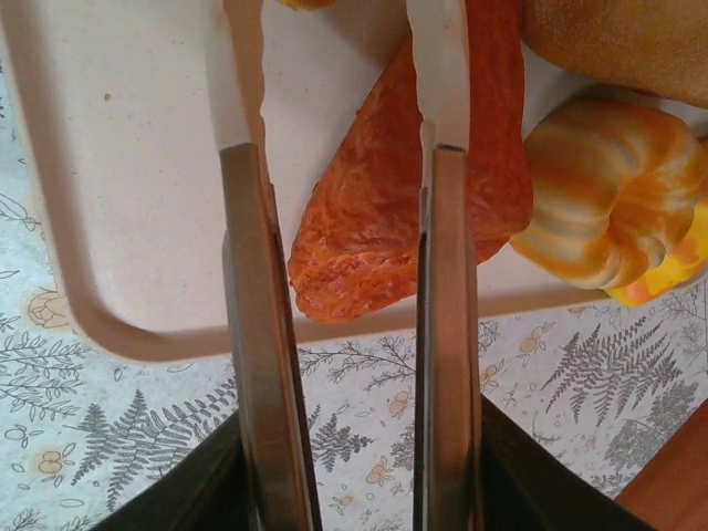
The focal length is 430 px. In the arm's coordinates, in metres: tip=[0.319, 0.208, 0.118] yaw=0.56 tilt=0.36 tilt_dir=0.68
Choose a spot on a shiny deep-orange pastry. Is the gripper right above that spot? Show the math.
Shiny deep-orange pastry: at (355, 246)
Spot straight below the gripper: (364, 413)
Offset right in the picture ≈ 0.023 m (measured in the arm's xy plane; from this camera angle, the point appears left of the landing spot)
Offset up in the picture ≈ 0.013 m
Picture right, in the arm's axes = (cos(yaw), sin(yaw)) = (cos(0.56), sin(0.56)) = (0.847, 0.531)
Picture up, in the arm's axes = (-sin(yaw), cos(yaw)) = (-0.531, 0.847)
Move = offset right · picture right + offset up · picture up = 0.023 · (0.847, 0.531) + 0.013 · (-0.531, 0.847) = (0.013, 0.023) m
New position = tip + move = (0.319, 0.208) + (0.013, 0.023) = (0.332, 0.231) m
Distance to move = √(0.013² + 0.023²) = 0.026 m
Lined up (within 0.02 m)? 0.026 ≥ 0.02, so no
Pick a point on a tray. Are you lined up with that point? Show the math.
Tray: at (106, 72)
Spot straight below the gripper: (364, 413)
Offset right in the picture ≈ -0.049 m
Offset up in the picture ≈ 0.072 m
Picture right, in the arm's axes = (cos(yaw), sin(yaw)) = (cos(0.56), sin(0.56)) = (0.847, 0.531)
Picture up, in the arm's axes = (-sin(yaw), cos(yaw)) = (-0.531, 0.847)
Move = offset right · picture right + offset up · picture up = -0.049 · (0.847, 0.531) + 0.072 · (-0.531, 0.847) = (-0.080, 0.035) m
New position = tip + move = (0.319, 0.208) + (-0.080, 0.035) = (0.239, 0.243) m
Distance to move = √((-0.080)² + 0.035²) = 0.087 m
Lined up (within 0.02 m)? 0.087 ≥ 0.02, so no
